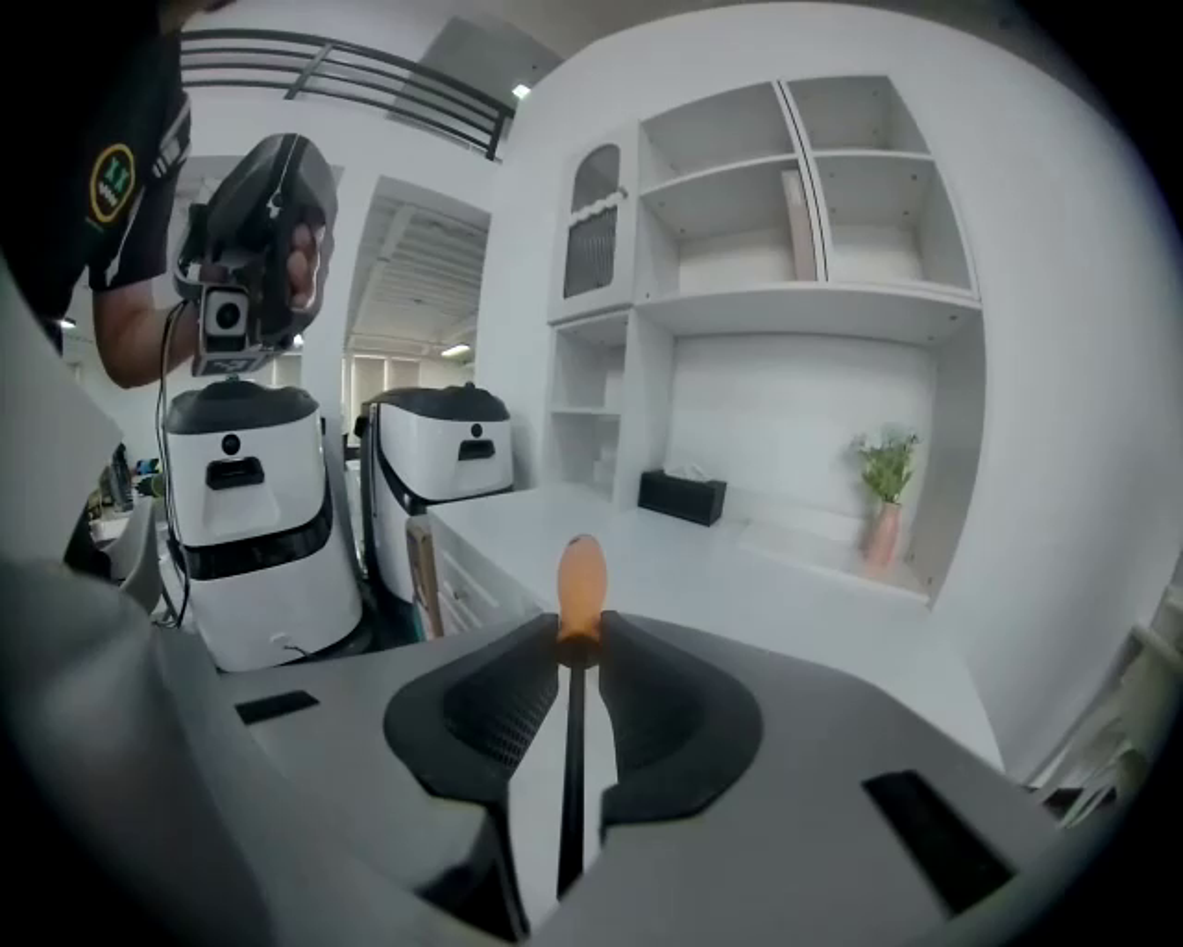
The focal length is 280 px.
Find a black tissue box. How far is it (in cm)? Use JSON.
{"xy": [695, 502], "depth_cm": 65.2}
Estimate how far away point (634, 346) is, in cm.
62.5
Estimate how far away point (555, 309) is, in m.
0.743
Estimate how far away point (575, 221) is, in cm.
65.5
